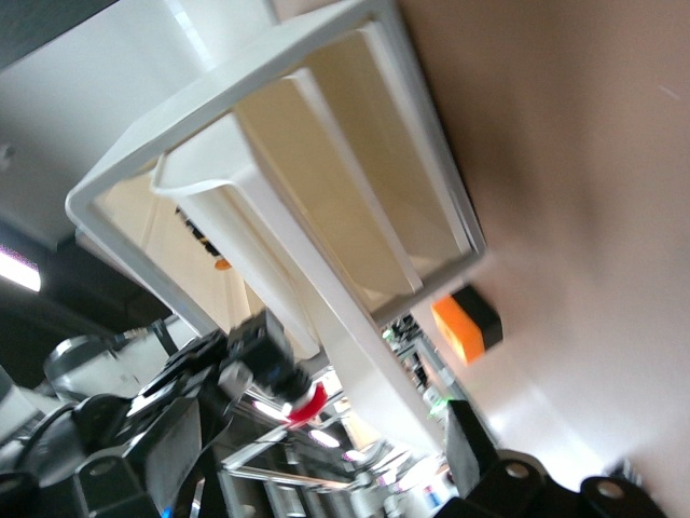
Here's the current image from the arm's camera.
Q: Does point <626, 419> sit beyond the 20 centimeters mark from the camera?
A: Yes
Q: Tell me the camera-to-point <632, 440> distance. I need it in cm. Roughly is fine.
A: That's 39 centimeters.
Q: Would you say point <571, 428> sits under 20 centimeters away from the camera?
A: No
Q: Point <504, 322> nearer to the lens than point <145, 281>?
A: No
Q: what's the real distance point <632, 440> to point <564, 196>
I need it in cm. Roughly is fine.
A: They're about 27 centimeters apart.
